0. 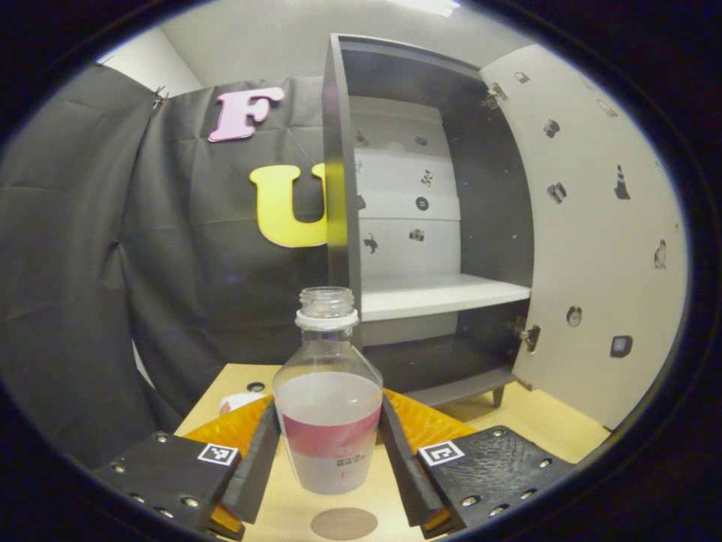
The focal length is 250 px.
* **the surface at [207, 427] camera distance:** 2.9 in
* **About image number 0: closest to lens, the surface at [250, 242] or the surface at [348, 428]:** the surface at [348, 428]
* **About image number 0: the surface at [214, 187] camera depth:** 25.3 in
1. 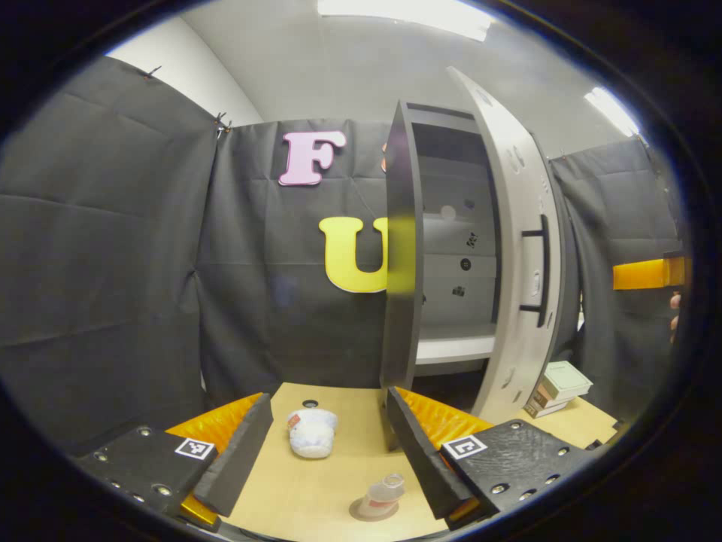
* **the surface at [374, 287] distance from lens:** 34.8 in
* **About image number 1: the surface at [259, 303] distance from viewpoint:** 33.3 in
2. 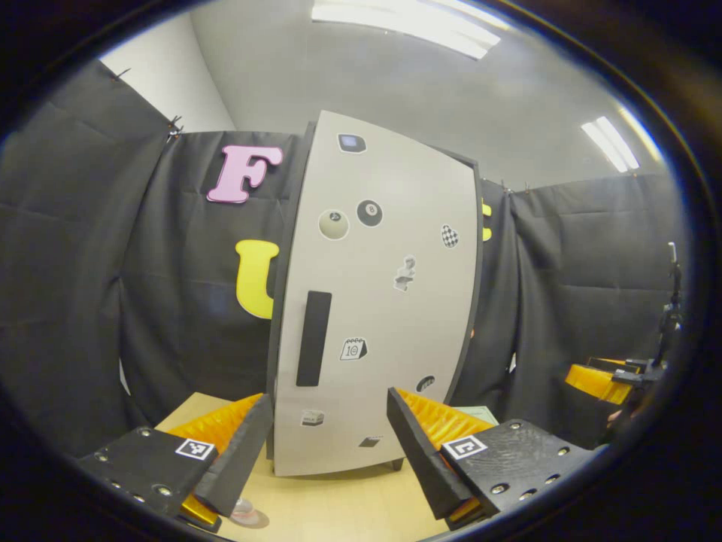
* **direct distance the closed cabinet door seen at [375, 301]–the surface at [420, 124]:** 92.6 in
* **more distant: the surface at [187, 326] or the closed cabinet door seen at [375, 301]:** the surface at [187, 326]
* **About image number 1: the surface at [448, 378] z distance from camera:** 27.2 in
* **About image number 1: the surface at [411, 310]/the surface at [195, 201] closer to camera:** the surface at [411, 310]
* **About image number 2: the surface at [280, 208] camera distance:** 35.3 in
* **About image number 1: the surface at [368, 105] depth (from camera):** 77.0 in
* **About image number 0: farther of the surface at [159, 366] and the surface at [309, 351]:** the surface at [159, 366]
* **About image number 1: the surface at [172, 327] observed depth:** 24.9 in
